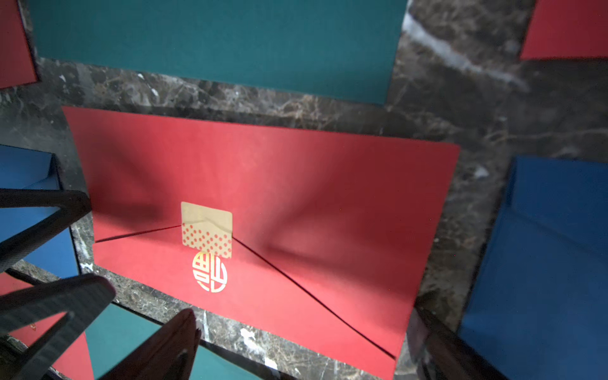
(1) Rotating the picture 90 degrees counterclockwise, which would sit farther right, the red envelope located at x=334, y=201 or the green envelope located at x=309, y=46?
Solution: The red envelope.
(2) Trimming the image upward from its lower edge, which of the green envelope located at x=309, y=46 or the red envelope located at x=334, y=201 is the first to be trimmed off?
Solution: The red envelope.
